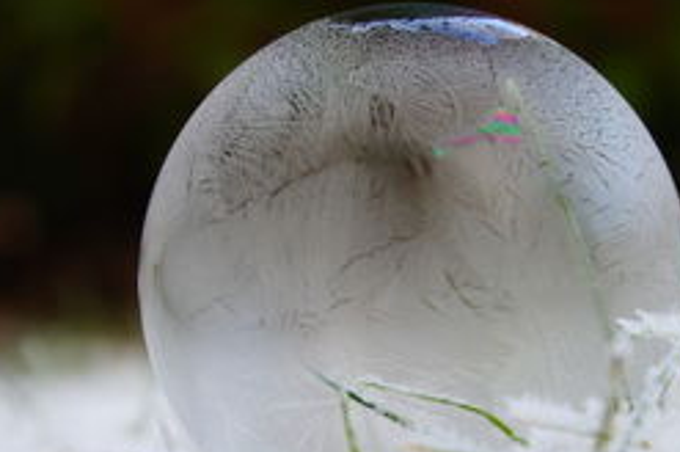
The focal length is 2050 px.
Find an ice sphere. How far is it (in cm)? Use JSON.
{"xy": [395, 243], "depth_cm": 27.2}
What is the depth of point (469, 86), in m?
0.285
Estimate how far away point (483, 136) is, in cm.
28.0
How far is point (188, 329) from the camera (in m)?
0.285
